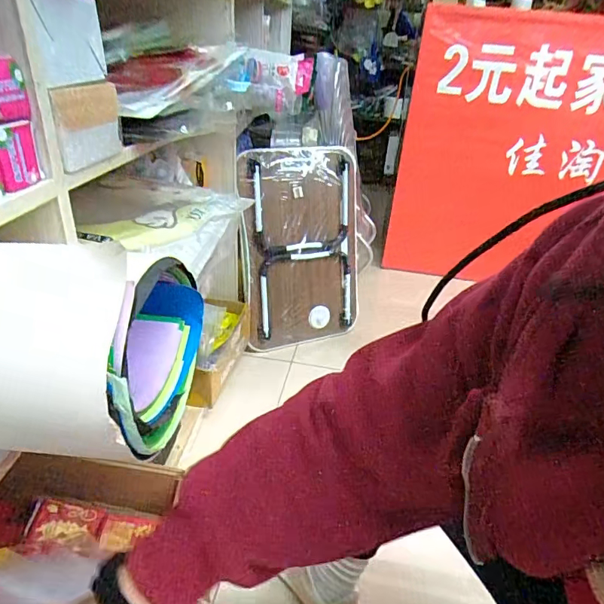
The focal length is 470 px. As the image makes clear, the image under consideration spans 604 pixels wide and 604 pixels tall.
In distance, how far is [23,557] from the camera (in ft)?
1.695

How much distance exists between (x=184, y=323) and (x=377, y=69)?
2468 mm

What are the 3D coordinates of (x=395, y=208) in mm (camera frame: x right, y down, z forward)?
(402, -402, 1995)

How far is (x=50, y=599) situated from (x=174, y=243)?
0.426m

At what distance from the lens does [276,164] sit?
1350mm

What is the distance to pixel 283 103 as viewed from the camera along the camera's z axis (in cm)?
116.0

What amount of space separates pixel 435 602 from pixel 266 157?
1131 mm

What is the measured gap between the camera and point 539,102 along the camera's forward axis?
5.320ft

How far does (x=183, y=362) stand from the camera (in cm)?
50.2

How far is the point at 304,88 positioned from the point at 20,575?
3.577ft

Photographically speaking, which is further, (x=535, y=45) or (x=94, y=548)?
(x=535, y=45)

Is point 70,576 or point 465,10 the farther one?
point 465,10

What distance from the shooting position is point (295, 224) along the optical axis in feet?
4.743

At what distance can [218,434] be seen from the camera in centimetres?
119.0

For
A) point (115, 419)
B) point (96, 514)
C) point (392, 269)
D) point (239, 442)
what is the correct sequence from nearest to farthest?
point (115, 419) → point (239, 442) → point (96, 514) → point (392, 269)

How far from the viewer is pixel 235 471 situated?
38.1 cm

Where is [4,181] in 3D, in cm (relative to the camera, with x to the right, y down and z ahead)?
(-26.4, -10.7, 41.3)

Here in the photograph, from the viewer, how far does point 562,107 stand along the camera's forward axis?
5.310 feet

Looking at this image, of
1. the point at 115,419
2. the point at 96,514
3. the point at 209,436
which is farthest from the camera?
the point at 209,436

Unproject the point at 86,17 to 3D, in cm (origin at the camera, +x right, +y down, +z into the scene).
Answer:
(-22.3, -29.5, 48.3)

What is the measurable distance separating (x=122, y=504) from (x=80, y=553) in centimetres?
15.5

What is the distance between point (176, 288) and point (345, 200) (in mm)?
1098

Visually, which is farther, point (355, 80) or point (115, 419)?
point (355, 80)
